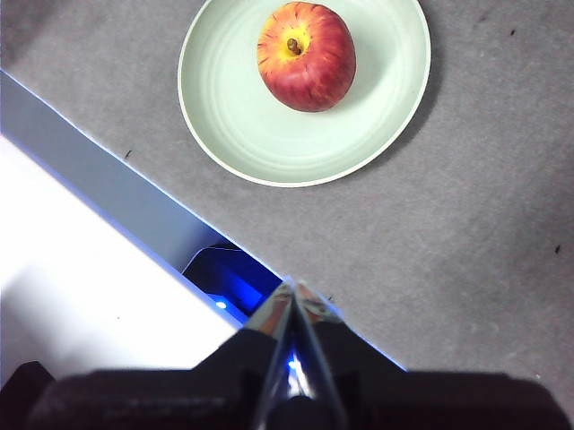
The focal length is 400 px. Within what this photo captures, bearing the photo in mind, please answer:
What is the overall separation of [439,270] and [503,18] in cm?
20.1

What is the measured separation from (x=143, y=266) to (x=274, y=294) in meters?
0.256

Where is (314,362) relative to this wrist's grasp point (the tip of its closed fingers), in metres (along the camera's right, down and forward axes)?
(0.005, 0.008, -0.043)

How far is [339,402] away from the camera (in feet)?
0.236

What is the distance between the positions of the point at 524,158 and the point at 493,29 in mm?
105

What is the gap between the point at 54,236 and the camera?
365 millimetres

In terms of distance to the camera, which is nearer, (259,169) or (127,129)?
(259,169)

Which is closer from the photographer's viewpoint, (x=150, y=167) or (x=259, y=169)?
(x=259, y=169)

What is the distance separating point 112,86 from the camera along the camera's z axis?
1.250ft

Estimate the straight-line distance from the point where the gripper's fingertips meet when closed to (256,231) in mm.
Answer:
199

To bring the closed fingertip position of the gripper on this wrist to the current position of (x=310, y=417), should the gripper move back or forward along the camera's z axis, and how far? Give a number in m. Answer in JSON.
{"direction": "back", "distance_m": 0.057}

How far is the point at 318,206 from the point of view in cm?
32.3

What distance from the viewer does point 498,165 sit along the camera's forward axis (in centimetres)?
29.7

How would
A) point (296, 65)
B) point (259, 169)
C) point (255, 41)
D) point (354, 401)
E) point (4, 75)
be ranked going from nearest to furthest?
point (354, 401) → point (296, 65) → point (259, 169) → point (255, 41) → point (4, 75)

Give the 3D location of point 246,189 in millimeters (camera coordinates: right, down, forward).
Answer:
(-40, -20, 339)

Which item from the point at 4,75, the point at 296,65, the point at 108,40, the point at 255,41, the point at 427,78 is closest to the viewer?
the point at 296,65

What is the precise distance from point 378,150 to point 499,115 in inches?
3.72

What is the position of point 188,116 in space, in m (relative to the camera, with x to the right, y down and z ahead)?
(-0.086, -0.079, 0.332)

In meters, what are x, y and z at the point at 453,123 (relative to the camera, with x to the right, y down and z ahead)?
(0.121, -0.069, 0.309)

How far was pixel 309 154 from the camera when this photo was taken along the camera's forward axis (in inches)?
12.78

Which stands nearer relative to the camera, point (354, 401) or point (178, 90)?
point (354, 401)

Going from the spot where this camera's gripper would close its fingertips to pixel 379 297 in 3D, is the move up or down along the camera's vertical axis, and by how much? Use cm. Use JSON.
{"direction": "down", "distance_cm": 3.7}

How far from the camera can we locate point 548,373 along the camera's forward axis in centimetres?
27.0

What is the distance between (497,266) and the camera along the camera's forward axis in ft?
0.942

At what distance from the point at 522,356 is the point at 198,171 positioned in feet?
0.926

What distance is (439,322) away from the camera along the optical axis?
290mm

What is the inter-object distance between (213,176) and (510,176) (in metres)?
0.232
